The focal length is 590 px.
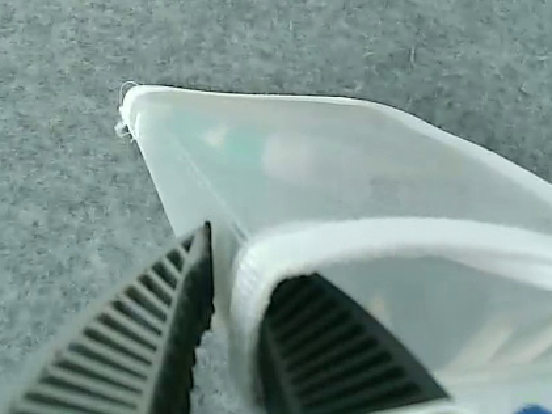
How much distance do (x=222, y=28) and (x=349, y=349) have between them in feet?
0.919

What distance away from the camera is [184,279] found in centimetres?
11.5

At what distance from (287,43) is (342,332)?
0.891 ft

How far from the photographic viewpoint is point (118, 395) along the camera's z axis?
0.285 feet

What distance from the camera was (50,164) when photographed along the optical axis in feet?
1.013

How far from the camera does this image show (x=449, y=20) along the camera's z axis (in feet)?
1.184

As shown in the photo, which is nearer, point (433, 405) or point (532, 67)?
point (433, 405)

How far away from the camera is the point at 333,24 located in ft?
1.151

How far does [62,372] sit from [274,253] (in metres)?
0.040

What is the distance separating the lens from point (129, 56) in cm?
32.9

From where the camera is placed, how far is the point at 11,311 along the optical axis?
0.291 m

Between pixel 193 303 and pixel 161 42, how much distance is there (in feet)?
0.826

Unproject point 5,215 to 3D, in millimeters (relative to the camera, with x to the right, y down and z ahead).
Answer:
(-136, 4, 300)

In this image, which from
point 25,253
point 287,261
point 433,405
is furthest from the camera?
point 25,253

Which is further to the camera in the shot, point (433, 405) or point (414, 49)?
point (414, 49)

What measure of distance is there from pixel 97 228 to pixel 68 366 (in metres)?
0.221

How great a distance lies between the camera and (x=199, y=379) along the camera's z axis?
0.943 feet

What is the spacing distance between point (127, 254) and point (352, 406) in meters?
0.232

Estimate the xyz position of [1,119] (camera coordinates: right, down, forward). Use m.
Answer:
(-0.144, -0.046, 0.311)

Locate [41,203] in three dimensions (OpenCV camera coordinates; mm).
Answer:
(-120, -2, 304)

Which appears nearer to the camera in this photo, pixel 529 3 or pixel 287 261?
pixel 287 261

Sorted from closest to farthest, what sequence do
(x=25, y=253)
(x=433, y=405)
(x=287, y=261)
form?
(x=433, y=405)
(x=287, y=261)
(x=25, y=253)

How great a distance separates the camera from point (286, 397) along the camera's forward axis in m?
0.089
